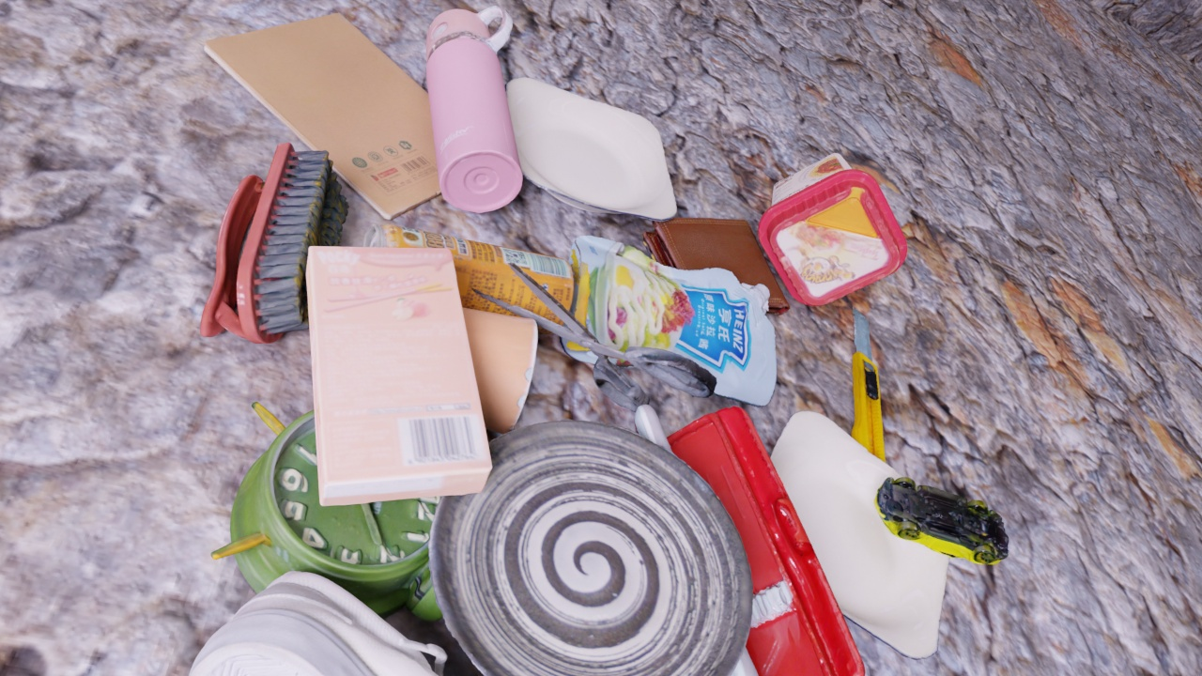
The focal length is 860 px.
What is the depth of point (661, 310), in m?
0.673
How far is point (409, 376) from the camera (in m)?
0.463
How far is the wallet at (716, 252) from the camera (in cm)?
78.6
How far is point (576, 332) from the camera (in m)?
0.569
